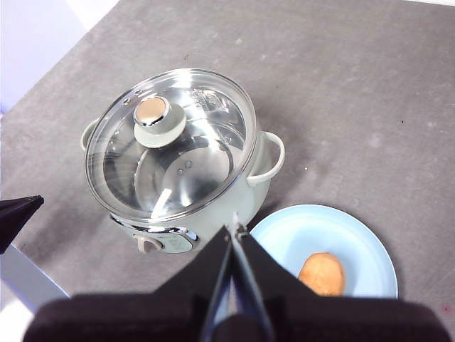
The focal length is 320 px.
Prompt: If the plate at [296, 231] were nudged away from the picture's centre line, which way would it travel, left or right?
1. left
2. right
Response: 2

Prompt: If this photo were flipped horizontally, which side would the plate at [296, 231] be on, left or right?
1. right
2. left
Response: 2

